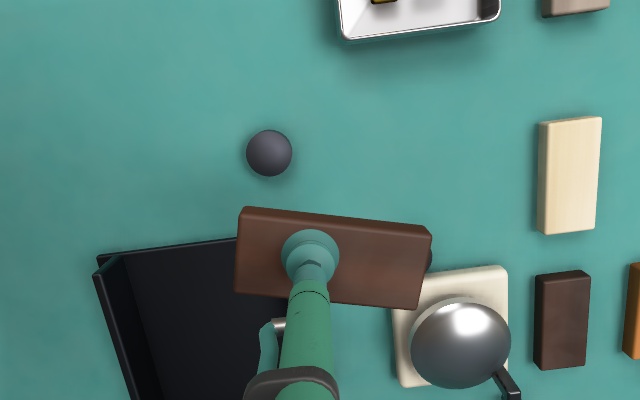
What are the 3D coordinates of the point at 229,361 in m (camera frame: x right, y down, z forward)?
(-0.099, 0.176, 0.431)

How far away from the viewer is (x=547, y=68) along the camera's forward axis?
1.185 feet

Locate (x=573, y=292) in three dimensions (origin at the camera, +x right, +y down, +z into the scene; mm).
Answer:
(260, 95, 405)

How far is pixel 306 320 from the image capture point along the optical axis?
14.1cm

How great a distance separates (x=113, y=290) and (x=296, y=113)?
0.777 feet

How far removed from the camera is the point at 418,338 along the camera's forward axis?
1.251 feet

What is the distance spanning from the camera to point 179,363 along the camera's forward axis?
1.410 feet

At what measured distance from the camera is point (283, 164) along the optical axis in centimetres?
36.2

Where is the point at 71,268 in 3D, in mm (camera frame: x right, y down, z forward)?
(-255, 70, 405)

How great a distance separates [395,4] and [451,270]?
0.261 meters

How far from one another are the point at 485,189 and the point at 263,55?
24.8 centimetres

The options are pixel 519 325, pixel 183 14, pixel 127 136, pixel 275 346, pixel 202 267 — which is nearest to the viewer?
pixel 275 346

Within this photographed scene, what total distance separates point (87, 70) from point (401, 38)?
28.2cm

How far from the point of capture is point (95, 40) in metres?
0.347

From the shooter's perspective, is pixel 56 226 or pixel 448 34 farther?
pixel 56 226

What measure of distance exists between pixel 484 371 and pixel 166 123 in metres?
0.388

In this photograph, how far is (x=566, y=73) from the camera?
1.190 feet

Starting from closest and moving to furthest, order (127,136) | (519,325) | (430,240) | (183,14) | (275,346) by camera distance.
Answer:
(275,346) < (430,240) < (183,14) < (127,136) < (519,325)

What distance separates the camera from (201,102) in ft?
1.191

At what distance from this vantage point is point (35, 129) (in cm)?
36.6

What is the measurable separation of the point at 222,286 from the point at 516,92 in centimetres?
34.2

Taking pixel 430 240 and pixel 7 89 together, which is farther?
pixel 7 89

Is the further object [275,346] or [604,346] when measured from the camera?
[604,346]
